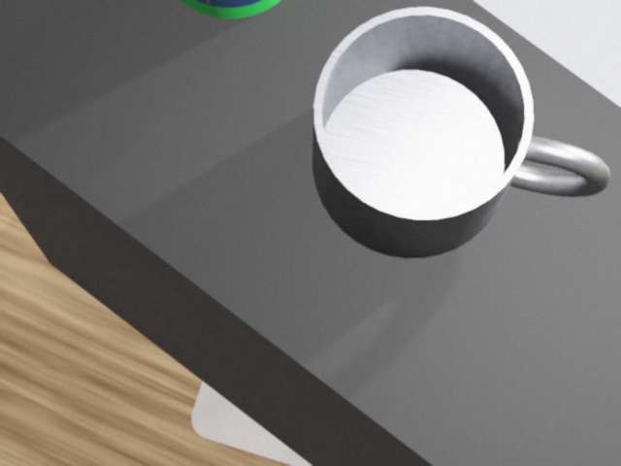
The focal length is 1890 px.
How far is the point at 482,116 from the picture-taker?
80.1 centimetres

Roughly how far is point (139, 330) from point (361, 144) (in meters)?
0.462

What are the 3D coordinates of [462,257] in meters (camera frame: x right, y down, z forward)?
(0.064, 0.010, 0.793)

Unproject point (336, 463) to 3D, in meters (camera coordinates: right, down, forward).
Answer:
(0.015, 0.133, 1.087)

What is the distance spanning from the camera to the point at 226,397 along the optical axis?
1219 millimetres

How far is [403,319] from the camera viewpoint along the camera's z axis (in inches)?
31.00

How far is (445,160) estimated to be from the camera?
0.797 m

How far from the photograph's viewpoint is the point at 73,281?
1.245m

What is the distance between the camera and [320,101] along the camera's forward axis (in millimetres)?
723

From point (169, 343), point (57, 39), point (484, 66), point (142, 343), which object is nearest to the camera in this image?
point (484, 66)

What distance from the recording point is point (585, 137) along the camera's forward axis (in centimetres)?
80.4

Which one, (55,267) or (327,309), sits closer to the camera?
(327,309)

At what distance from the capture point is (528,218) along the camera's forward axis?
79.6 cm

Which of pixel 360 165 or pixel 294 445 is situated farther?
pixel 294 445

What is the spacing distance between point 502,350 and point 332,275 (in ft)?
0.254

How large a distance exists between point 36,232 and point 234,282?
0.344 meters

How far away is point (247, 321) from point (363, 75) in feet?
0.373

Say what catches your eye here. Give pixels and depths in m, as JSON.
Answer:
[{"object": "mug", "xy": [431, 134], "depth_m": 0.799}]
